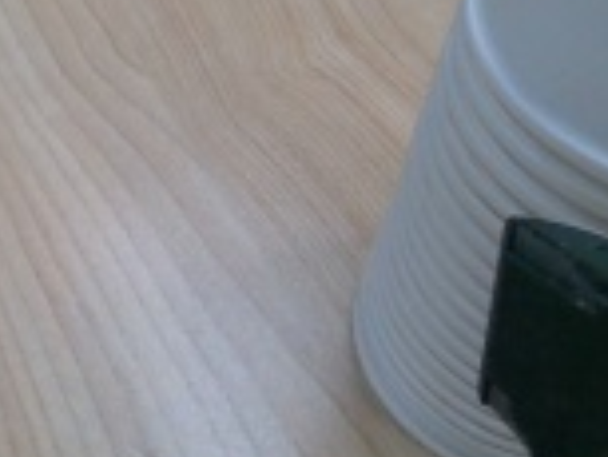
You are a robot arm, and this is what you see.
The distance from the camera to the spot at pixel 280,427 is 200mm.
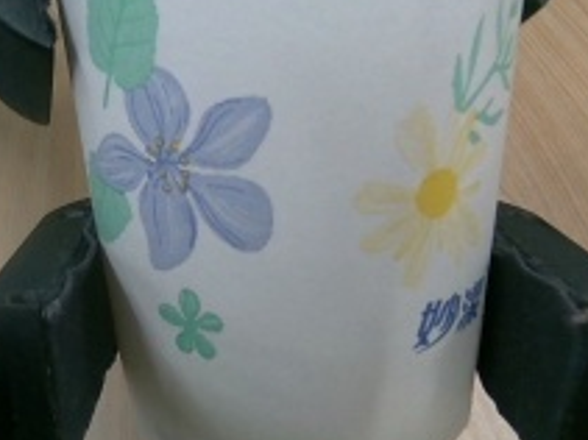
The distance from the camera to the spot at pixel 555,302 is 74mm.
